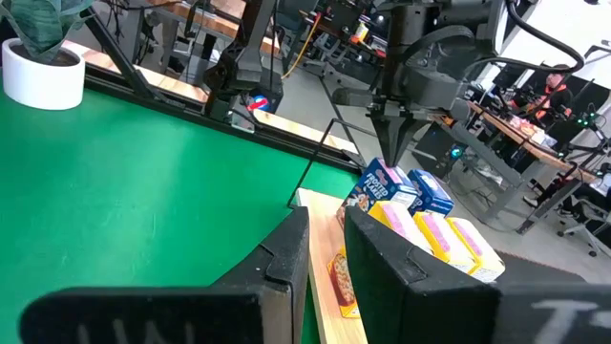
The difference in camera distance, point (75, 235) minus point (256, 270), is 28.2 cm.
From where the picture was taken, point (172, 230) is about 40.4 cm away.
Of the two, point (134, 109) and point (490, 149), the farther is point (490, 149).
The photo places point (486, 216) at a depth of 313.4 cm.
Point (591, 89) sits 311.9 cm from the camera.
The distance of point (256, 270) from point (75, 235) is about 37.8 cm.
